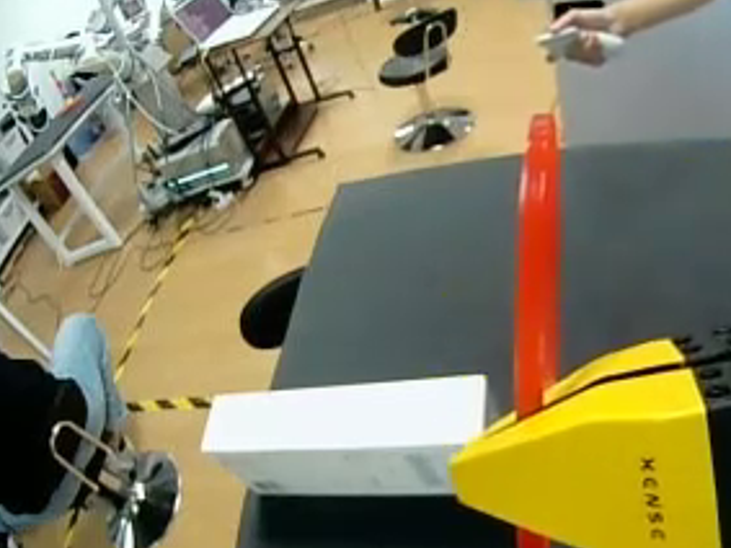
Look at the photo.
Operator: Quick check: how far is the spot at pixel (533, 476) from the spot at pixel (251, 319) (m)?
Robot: 0.965
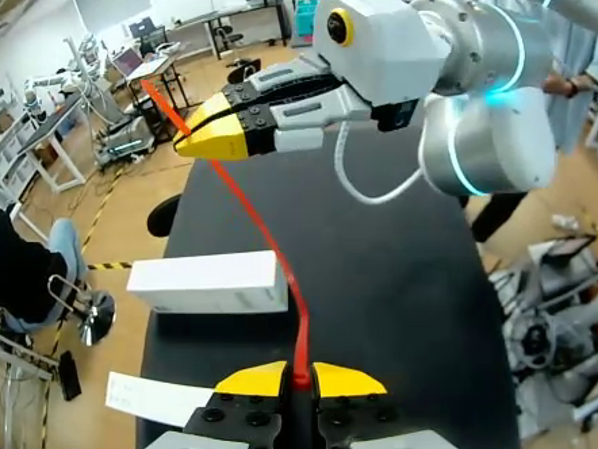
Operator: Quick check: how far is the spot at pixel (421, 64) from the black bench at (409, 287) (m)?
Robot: 0.423
